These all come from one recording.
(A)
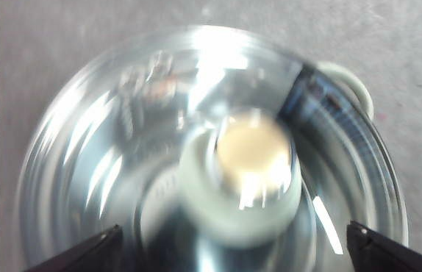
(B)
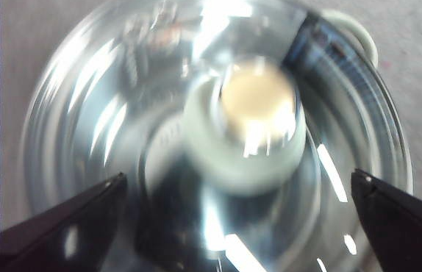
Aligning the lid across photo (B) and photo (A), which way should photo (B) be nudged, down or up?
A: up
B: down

B

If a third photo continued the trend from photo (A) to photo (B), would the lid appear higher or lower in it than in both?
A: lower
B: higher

B

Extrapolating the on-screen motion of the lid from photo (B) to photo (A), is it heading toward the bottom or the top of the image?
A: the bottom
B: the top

A

